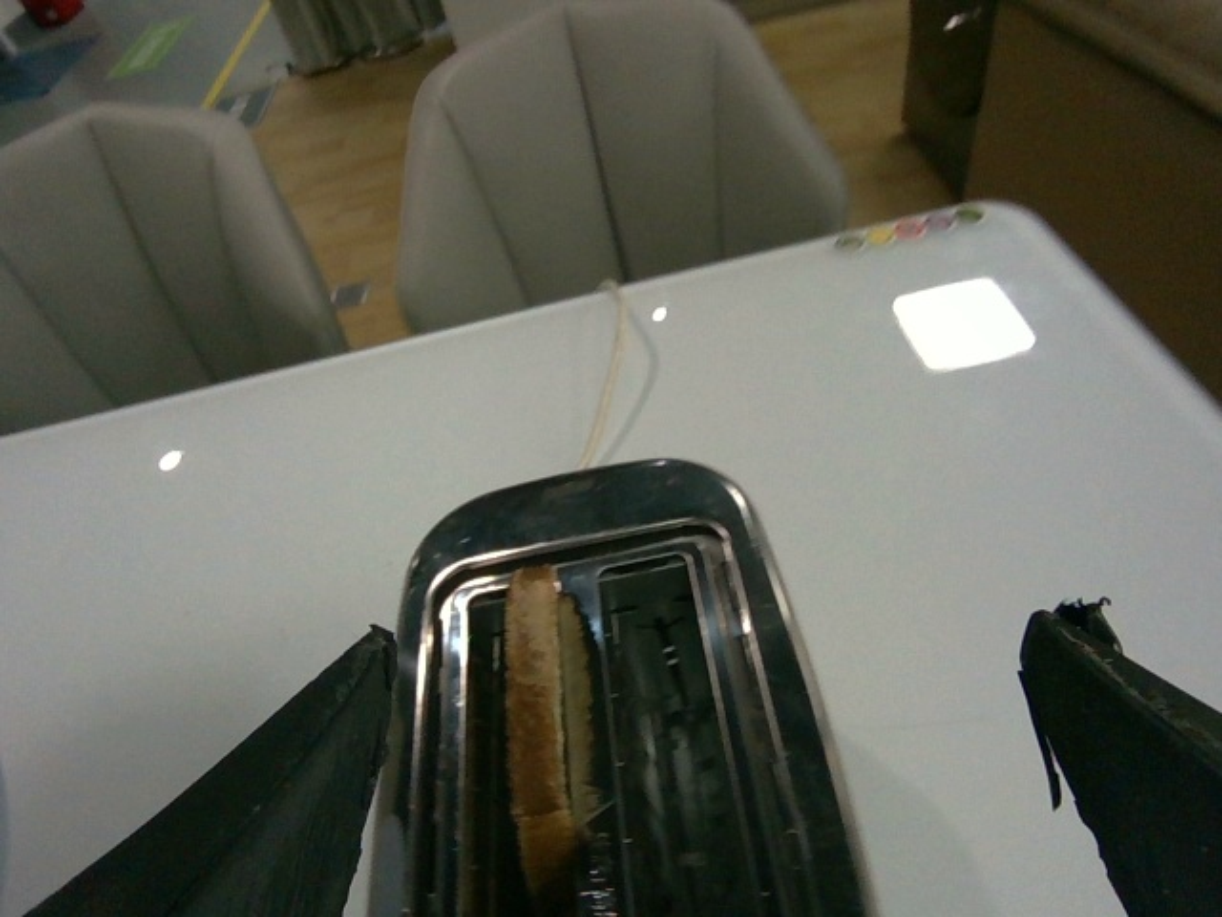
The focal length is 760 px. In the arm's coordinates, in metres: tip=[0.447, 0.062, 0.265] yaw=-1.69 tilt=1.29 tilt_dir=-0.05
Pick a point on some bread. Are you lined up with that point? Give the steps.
Bread: at (545, 629)
Going straight down, the gripper lands: below the image
Error right in the image ≈ -0.056 m
Error up in the image ≈ 0.078 m
Image right, in the arm's axes = (cos(yaw), sin(yaw)) = (cos(-1.69), sin(-1.69)) = (-0.119, -0.993)
Image up, in the arm's axes = (-sin(yaw), cos(yaw)) = (0.993, -0.119)
Move = error right · image right + error up · image up = -0.056 · (-0.119, -0.993) + 0.078 · (0.993, -0.119) = (0.084, 0.046) m
Goal = tip + move = (0.447, 0.062) + (0.084, 0.046) = (0.531, 0.108) m
Length of the move = √(0.084² + 0.046²) = 0.096 m
Lined up (within 0.02 m)? 0.096 ≥ 0.02, so no
